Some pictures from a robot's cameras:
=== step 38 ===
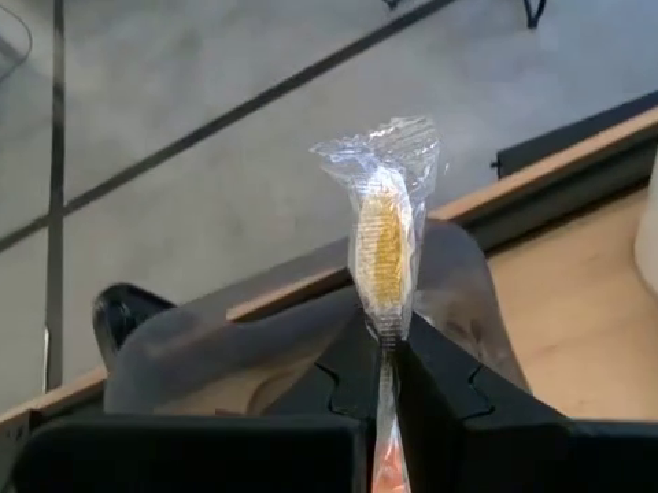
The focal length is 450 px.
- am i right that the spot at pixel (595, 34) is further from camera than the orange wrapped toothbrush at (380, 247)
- Yes.
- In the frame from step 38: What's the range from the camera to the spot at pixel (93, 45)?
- 221 cm or so.
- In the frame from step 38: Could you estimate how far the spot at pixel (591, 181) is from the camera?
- The spot at pixel (591, 181) sits about 20 cm away.
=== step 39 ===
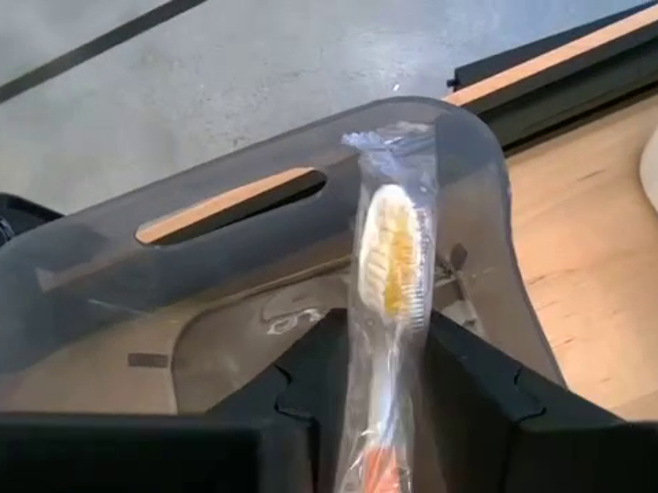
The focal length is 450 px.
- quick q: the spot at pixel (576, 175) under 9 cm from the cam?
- No.
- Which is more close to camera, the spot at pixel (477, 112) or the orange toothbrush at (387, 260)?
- Closer: the orange toothbrush at (387, 260)
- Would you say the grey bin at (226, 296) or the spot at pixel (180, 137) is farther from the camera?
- The spot at pixel (180, 137).
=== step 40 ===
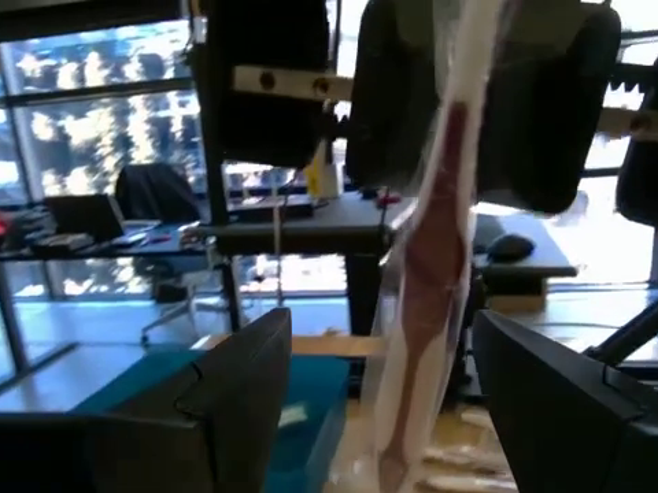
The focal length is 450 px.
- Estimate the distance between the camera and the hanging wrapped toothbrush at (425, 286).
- I'd estimate 9 cm.
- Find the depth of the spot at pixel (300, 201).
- Close to 109 cm.
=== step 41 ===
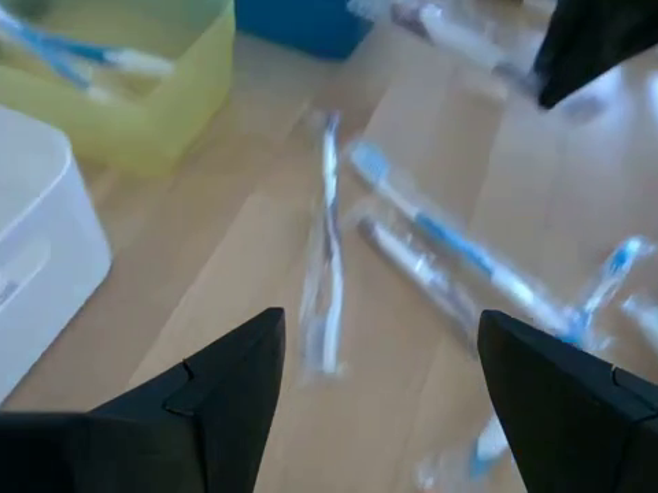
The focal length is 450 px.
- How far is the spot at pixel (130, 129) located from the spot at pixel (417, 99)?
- About 21 cm apart.
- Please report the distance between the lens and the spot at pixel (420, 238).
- The camera is 28 cm from the spot at pixel (420, 238).
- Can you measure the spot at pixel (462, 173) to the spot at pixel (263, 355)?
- They're about 26 cm apart.
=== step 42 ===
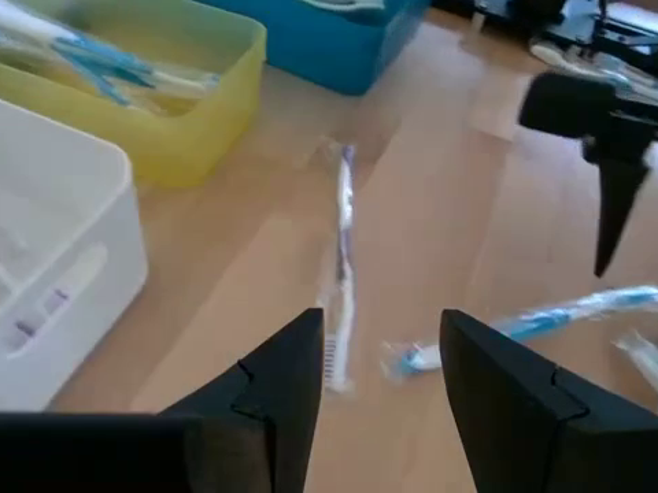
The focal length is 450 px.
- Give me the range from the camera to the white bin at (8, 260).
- Close to 24 cm.
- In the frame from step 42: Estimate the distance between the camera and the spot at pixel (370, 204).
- Depth: 32 cm.
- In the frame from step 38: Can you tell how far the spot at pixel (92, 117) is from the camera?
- The camera is 193 cm from the spot at pixel (92, 117).
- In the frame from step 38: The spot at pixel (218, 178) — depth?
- About 150 cm from the camera.
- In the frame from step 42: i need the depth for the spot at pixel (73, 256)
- It's roughly 19 cm from the lens.
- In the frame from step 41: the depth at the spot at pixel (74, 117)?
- Roughly 26 cm.
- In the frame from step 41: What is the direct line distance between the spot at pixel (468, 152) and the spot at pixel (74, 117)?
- Roughly 26 cm in a straight line.
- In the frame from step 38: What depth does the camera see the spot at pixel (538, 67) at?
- 127 cm, roughly.
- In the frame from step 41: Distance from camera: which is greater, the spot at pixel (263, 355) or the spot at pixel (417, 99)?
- the spot at pixel (417, 99)
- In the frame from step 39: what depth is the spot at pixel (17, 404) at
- Approximately 12 cm.
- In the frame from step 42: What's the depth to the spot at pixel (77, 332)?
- About 21 cm from the camera.
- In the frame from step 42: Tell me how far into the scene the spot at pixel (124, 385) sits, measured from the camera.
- It's about 23 cm away.
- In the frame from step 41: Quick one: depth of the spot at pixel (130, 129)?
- Looks like 26 cm.
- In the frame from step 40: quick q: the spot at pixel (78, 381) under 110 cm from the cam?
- No.
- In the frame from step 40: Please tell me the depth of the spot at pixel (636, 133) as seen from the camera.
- I'd estimate 13 cm.
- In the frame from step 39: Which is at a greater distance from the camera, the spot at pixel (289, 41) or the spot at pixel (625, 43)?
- The spot at pixel (289, 41), it's more distant.
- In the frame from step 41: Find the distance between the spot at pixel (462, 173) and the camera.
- I'd say 31 cm.
